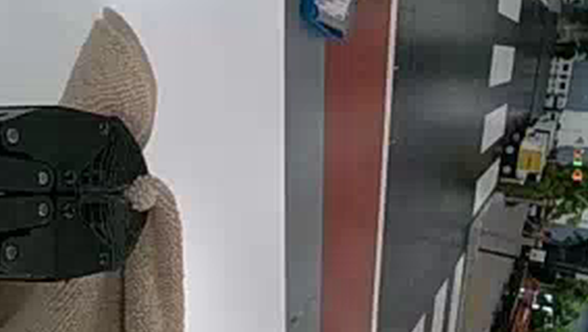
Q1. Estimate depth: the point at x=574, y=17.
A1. It's about 11.609 m away.

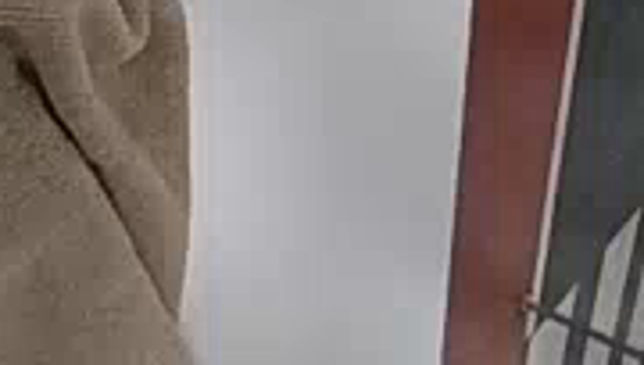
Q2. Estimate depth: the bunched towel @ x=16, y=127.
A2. It's about 0.283 m away.

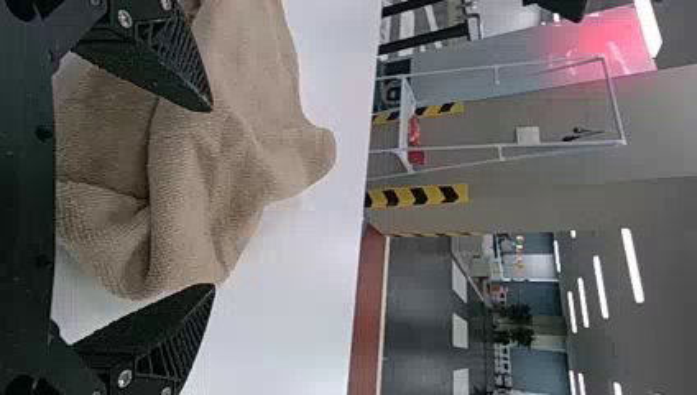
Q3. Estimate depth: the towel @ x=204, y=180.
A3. It's about 0.240 m away.

